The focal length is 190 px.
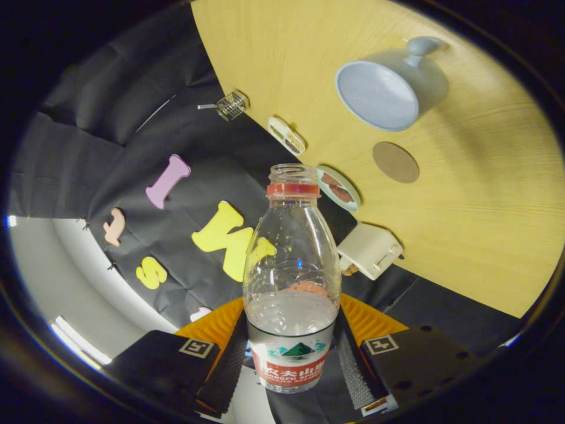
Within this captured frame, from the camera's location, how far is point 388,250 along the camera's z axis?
1.794ft

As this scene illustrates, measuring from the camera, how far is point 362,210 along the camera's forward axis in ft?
1.988

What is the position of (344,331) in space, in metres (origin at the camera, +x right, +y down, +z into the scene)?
(0.032, 0.072, 0.076)

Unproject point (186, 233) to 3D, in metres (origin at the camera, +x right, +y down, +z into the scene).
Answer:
(-0.458, 0.116, 0.820)

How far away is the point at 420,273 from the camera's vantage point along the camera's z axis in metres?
0.592

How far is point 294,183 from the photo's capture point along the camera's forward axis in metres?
0.096

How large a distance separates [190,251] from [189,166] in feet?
1.531

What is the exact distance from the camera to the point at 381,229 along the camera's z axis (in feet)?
1.927

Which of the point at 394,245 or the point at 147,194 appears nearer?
the point at 394,245

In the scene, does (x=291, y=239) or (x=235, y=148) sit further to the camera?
(x=235, y=148)

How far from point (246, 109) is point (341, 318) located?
26.59 inches

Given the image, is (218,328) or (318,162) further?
(318,162)

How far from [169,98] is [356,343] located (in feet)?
4.019

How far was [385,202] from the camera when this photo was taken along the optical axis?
0.432 meters

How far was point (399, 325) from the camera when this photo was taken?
68 millimetres

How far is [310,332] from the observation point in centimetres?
8.0

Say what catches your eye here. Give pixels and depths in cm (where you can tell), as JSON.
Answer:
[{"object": "larger dish", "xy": [339, 188]}, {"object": "pale blue cup", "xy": [389, 89]}, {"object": "smaller dish", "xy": [286, 135], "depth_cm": 51.8}, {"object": "bench", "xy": [495, 236]}, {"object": "small wire basket", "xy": [232, 105]}, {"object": "round brown coaster", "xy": [395, 162], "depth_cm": 28.6}]

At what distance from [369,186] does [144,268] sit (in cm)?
112.3
